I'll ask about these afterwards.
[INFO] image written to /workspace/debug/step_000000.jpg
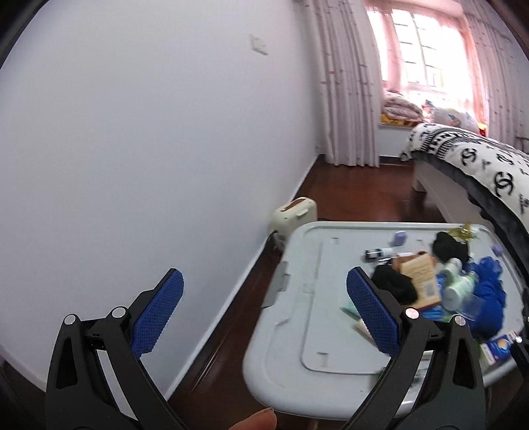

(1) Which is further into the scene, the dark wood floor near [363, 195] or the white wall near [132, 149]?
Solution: The dark wood floor, I'd say.
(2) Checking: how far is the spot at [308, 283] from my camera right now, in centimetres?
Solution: Approximately 38.3 centimeters.
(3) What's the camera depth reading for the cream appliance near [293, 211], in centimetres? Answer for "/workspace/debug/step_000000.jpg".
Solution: Roughly 90.0 centimeters.
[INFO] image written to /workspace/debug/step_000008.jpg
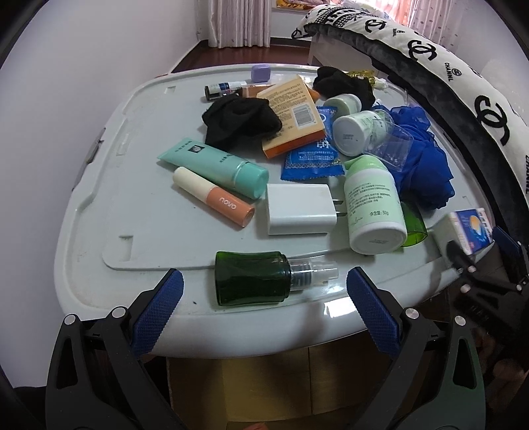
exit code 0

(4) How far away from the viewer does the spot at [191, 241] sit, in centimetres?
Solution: Its depth is about 16.2 centimeters.
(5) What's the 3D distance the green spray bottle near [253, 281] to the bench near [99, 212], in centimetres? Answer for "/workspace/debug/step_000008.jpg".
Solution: I'd say 18.5 centimeters.
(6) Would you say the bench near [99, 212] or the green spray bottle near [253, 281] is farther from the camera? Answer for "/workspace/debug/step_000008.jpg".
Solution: The bench sits farther back.
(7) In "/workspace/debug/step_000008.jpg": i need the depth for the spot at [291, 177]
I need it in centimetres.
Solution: 19.7 centimeters from the camera.
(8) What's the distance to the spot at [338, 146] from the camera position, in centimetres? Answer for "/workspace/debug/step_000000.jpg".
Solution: Approximately 199.9 centimeters.
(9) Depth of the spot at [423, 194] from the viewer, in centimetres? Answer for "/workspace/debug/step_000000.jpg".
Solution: It's about 133.9 centimeters away.
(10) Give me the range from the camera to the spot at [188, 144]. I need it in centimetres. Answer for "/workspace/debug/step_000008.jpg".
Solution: 20.1 centimeters or so.
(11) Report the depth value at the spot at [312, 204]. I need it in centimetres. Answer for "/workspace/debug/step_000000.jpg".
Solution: The depth is 95.2 centimeters.
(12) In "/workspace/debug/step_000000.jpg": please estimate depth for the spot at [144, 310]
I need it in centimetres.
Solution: 6.7 centimeters or so.
